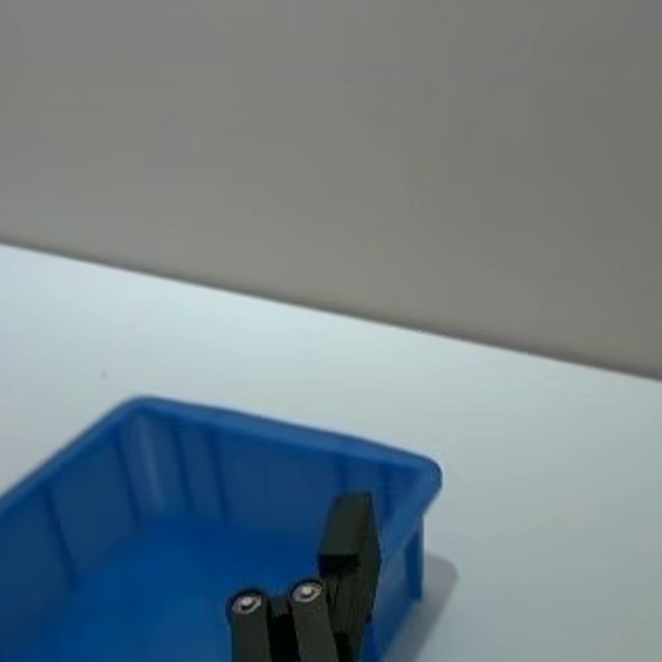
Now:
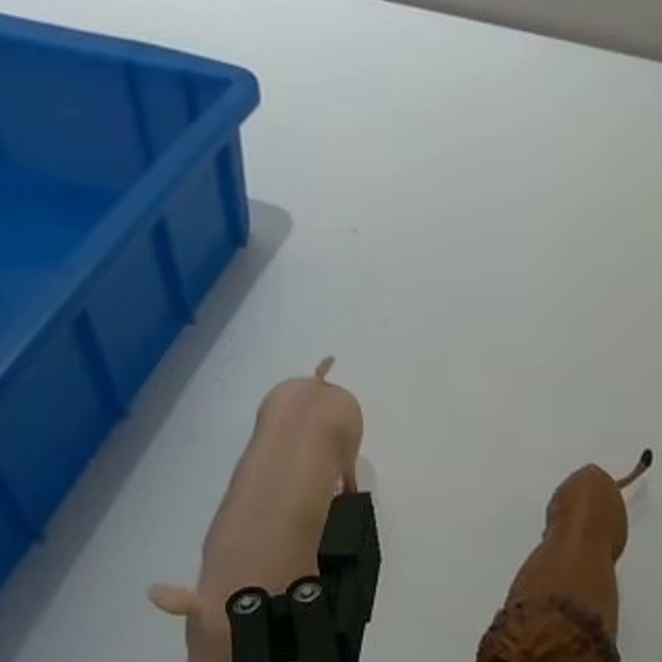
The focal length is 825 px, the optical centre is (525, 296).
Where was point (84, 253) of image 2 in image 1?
hidden
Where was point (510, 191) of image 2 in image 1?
[643, 539]
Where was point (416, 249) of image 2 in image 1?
[564, 600]
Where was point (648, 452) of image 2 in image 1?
out of view
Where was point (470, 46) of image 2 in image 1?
[601, 395]
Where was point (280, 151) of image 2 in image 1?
[445, 503]
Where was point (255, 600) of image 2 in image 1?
on the gripper
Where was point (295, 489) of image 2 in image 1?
out of view
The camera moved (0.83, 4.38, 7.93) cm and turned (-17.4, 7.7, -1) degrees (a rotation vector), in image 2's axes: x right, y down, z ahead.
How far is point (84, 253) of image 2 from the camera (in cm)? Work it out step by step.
Same point in image 1: hidden, so can't triangulate
Depth by eye ≈ 24.1 cm
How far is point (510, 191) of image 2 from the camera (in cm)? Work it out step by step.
Same point in image 1: (643, 539)
Lens distortion: small
With the camera's turn undone = (643, 539) rotated by (17.4, -7.7, 1) degrees = (526, 281)
Shift in y = 281 - 191 = 90 px
Pixels from centre = 281 - 296 = -15 px
Depth = (focal length * move down - pixels from centre * move ahead) / shift = (825 * 4.38 - (-15) * 7.93) / 90 = (3613.5 - (-118.95)) / 90 = 3732.45 / 90 = 41.5 cm
